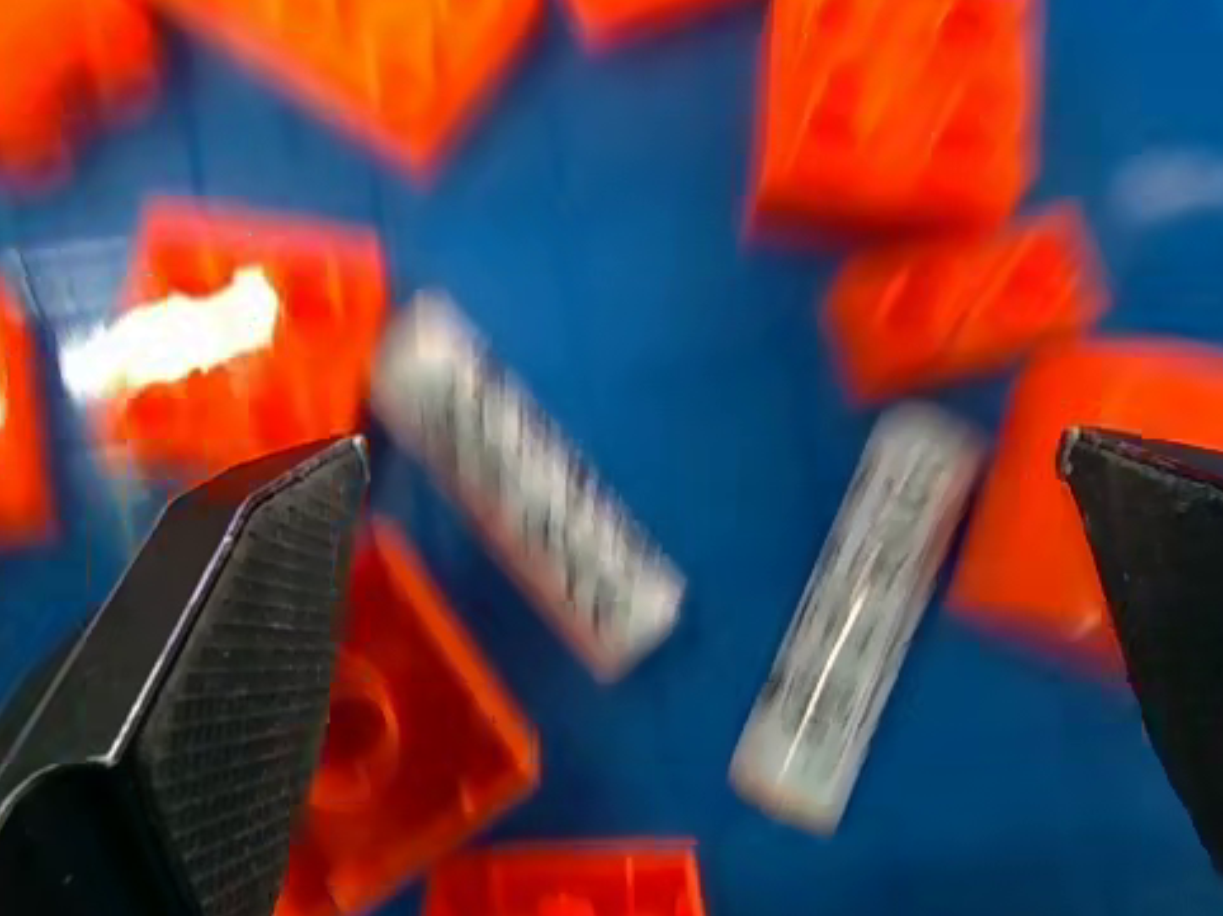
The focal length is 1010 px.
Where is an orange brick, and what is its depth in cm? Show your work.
Position in the image: (919, 315)
Edges: (833, 337), (1097, 265)
Apparent size = √((1097 - 833)² + (337 - 265)²) = 274 px
Real size ≈ 3.5 cm
Distance from the camera = focal length · real size / apparent size = 1010 · 3.5 / 274 = 12.9 cm
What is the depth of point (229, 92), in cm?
13.5
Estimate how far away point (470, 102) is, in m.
0.134
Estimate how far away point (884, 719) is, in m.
0.128
